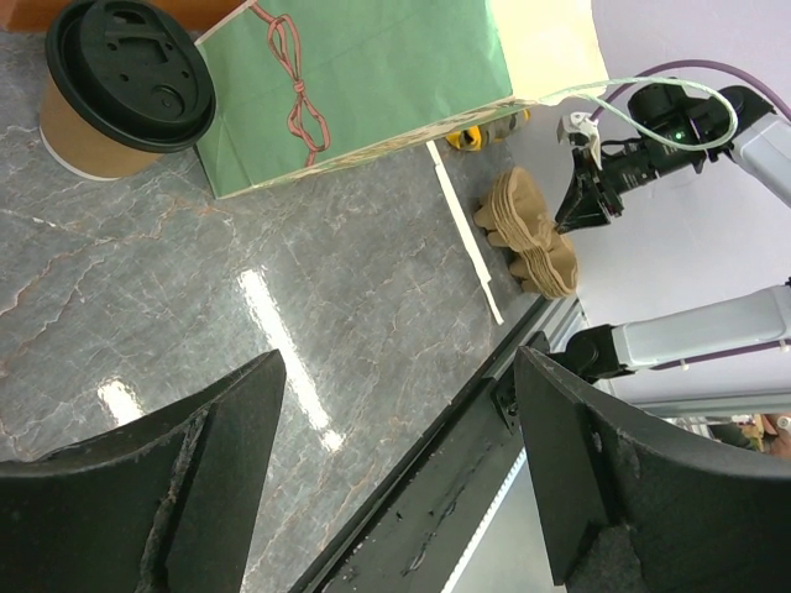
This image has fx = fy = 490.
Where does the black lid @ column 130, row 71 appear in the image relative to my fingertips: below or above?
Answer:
above
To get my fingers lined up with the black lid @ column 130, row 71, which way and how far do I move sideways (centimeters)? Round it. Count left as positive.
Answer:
+15
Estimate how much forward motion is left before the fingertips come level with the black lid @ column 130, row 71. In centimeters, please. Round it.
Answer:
18
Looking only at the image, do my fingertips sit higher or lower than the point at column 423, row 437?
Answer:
higher
